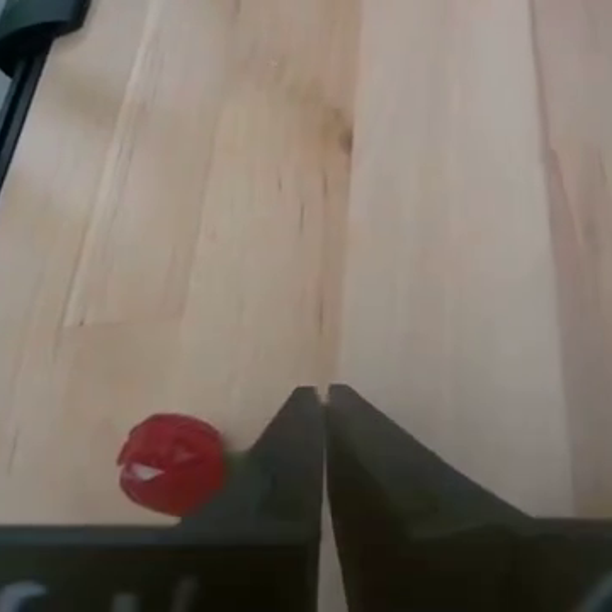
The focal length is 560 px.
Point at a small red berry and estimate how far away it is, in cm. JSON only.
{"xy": [172, 463], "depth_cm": 12.1}
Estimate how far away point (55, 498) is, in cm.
15.0
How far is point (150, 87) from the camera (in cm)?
21.2
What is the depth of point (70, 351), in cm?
17.2
